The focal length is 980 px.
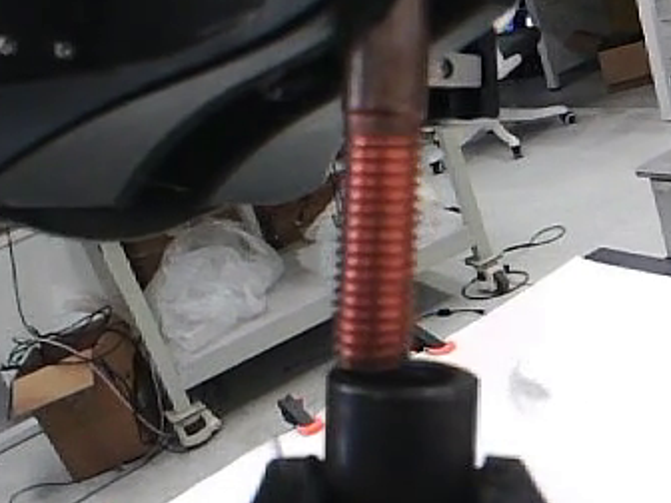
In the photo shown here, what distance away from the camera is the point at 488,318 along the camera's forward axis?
82.7cm

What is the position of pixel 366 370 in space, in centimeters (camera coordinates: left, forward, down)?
(-0.3, 10.6, 1.3)

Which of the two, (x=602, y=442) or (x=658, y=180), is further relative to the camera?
(x=658, y=180)

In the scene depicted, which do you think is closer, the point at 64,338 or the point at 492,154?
the point at 64,338

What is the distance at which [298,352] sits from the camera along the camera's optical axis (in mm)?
2943

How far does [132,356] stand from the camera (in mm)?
2640

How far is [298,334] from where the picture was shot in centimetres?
274.6

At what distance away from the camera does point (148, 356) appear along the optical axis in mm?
2540

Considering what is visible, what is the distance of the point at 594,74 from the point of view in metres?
4.777

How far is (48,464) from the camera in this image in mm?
2811

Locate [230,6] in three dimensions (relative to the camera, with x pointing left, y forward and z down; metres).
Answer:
(0.012, 0.116, -0.029)

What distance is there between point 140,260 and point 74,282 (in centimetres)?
21.3

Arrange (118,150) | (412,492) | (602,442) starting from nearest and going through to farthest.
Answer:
1. (412,492)
2. (118,150)
3. (602,442)

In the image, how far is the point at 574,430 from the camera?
621 mm

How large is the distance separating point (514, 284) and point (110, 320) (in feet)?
3.788

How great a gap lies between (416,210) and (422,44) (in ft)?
0.059

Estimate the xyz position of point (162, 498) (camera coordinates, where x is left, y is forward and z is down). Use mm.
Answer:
(415, 2368, 595)

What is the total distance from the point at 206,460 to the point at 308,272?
27.72 inches

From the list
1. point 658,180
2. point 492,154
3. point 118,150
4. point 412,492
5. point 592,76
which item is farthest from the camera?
point 592,76

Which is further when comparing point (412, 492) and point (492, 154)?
point (492, 154)

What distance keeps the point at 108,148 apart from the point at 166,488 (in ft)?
7.825

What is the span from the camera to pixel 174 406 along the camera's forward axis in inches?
100.42
